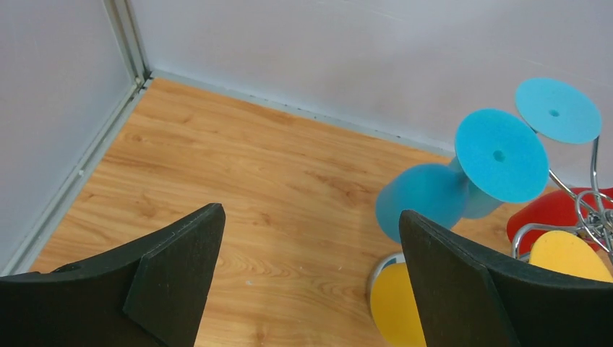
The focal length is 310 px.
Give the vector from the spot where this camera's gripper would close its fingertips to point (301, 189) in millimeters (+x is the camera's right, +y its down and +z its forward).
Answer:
(-18, 5, 411)

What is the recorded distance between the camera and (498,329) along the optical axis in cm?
7.1

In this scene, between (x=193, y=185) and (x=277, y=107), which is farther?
(x=277, y=107)

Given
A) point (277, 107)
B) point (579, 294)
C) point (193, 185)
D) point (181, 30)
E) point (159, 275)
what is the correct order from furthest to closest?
point (277, 107), point (181, 30), point (193, 185), point (159, 275), point (579, 294)

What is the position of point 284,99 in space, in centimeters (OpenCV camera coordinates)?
(-5.8, -16.4, 66.1)

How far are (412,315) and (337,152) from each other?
385mm

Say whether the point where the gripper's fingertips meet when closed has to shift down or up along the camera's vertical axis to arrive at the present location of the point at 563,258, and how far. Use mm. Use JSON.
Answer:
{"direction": "down", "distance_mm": 31}

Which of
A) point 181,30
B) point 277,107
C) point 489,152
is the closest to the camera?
point 489,152

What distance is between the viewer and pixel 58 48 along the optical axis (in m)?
0.43

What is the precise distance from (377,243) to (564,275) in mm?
471

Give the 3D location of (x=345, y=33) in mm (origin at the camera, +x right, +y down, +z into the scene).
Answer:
(57, -239, 519)

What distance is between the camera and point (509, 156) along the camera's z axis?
230 mm

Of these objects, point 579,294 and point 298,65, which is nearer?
point 579,294

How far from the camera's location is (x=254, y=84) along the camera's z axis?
0.64 metres

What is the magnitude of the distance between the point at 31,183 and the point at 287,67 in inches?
17.57

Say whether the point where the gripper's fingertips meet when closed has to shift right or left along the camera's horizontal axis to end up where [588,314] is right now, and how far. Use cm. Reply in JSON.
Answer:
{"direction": "right", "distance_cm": 4.5}

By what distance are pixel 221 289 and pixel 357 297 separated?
0.20 metres

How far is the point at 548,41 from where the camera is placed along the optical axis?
1.565 feet

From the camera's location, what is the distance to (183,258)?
0.10 meters

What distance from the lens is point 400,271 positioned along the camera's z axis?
0.947 feet

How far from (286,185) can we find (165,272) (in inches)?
18.35

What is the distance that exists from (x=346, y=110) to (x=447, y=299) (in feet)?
1.94

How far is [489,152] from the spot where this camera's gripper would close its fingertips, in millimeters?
157

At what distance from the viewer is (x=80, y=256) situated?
0.43 metres

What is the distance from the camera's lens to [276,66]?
0.60 meters

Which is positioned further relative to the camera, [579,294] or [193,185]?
[193,185]

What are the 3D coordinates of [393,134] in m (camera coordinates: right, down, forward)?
(0.180, -0.093, 0.688)
